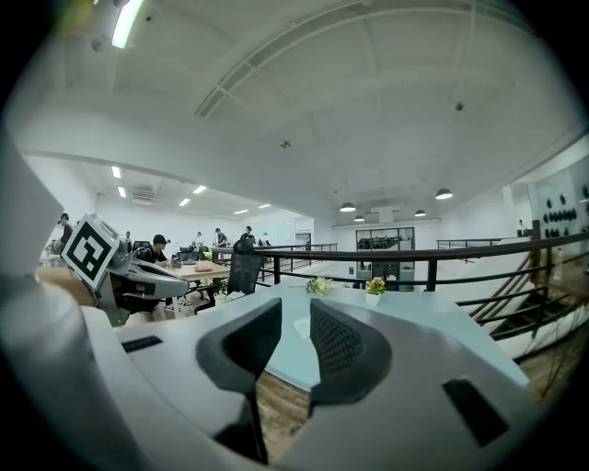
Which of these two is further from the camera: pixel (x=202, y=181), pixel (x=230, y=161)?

pixel (x=230, y=161)

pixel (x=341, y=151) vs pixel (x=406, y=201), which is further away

pixel (x=406, y=201)

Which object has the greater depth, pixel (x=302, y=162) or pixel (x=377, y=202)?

pixel (x=377, y=202)

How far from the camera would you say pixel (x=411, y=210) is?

about 16.7 ft

